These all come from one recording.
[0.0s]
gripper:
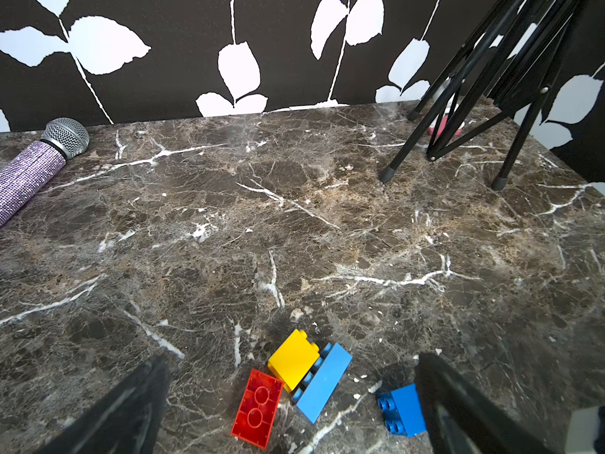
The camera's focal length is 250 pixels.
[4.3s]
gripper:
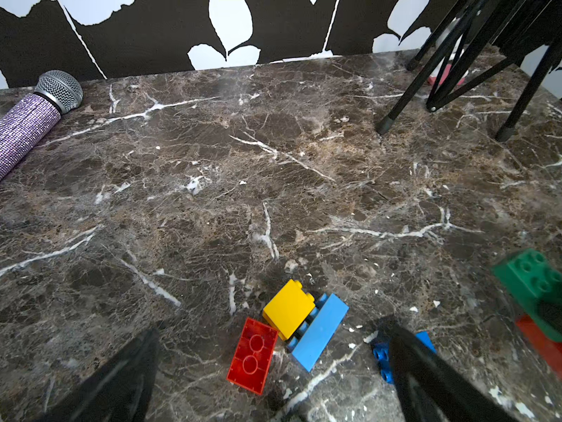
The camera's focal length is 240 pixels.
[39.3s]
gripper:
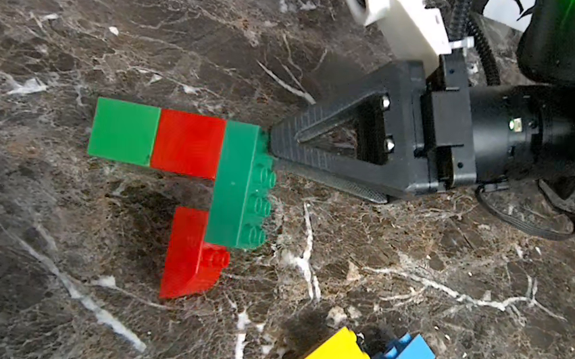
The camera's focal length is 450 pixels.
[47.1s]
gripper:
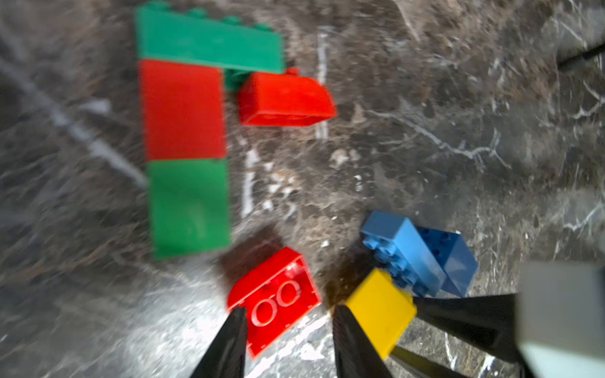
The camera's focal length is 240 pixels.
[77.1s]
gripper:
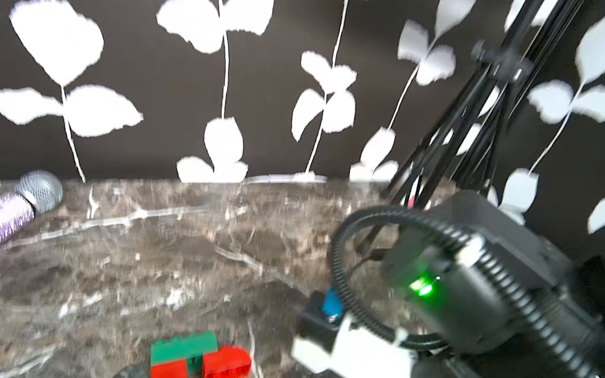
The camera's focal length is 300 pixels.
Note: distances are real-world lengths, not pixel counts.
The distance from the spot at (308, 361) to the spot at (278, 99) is 0.45 metres.
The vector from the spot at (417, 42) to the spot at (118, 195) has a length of 0.61 metres.
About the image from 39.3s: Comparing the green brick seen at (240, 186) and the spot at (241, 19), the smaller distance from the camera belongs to the green brick seen at (240, 186).
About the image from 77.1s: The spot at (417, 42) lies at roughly 0.60 metres from the camera.
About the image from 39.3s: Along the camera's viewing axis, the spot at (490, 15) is 0.64 metres out.
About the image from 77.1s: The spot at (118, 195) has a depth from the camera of 0.48 metres.
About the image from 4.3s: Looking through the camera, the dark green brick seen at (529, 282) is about 0.21 metres away.
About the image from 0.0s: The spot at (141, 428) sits 0.08 metres from the camera.
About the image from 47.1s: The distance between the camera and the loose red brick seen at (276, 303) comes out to 0.14 metres.
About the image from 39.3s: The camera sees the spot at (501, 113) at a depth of 0.25 metres.
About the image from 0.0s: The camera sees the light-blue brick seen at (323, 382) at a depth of 0.23 metres.
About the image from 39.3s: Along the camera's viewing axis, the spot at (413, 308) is 0.34 metres out.
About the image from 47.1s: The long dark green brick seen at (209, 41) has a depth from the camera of 0.10 metres.
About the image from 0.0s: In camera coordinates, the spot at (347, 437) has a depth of 0.24 metres.
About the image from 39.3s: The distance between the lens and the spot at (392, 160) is 0.24 metres.
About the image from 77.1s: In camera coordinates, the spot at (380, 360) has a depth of 0.21 metres.
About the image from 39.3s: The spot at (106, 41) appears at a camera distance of 0.35 metres.
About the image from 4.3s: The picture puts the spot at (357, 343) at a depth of 0.24 metres.
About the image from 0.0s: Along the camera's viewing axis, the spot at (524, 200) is 0.46 metres out.
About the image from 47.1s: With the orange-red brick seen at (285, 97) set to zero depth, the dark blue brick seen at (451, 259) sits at 0.08 metres.
